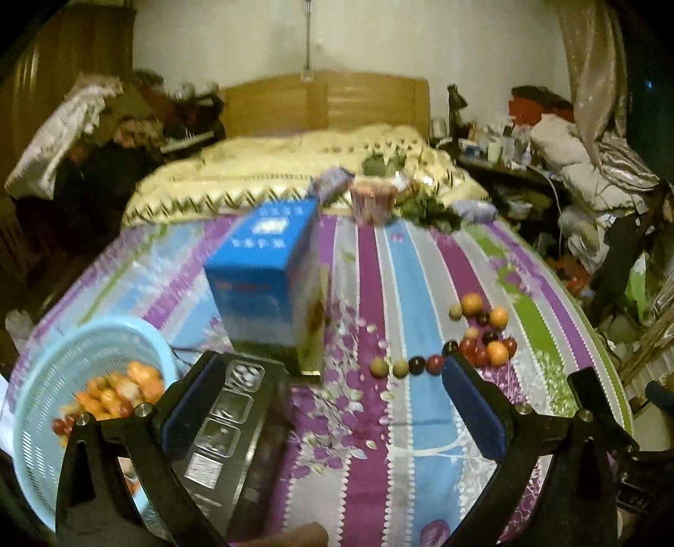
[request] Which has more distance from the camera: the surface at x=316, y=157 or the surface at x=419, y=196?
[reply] The surface at x=316, y=157.
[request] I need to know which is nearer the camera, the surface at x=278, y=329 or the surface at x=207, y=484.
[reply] The surface at x=207, y=484.
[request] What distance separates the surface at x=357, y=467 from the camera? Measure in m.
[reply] 0.233 m.
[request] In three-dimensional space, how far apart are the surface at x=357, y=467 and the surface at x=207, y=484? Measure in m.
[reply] 0.165 m.
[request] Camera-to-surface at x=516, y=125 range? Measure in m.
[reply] 1.182 m.
